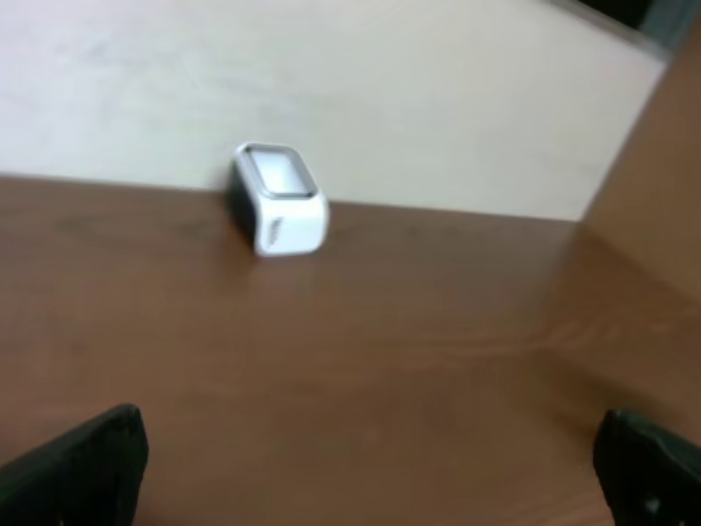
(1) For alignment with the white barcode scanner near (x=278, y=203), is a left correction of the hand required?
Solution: Yes
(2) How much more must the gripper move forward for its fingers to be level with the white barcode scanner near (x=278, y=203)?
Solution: 16.4 in more.
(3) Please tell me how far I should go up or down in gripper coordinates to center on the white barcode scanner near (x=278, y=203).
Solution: It's 3.7 in down in the gripper's frame.
